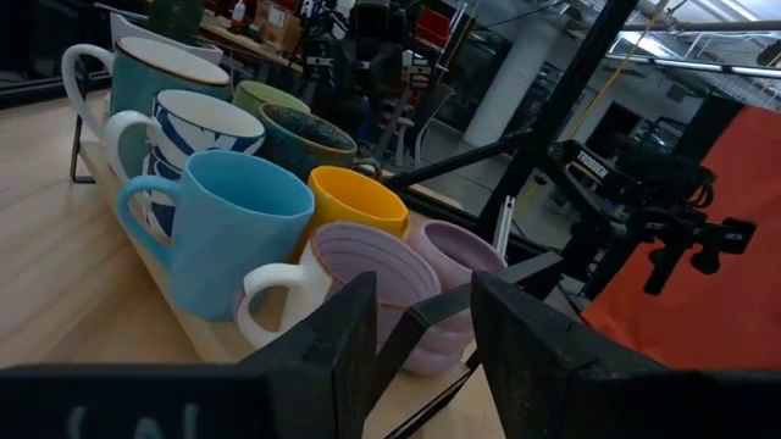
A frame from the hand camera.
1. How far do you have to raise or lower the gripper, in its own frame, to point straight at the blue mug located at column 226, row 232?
Down: 0.030m.
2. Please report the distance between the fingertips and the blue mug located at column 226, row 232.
0.166m.
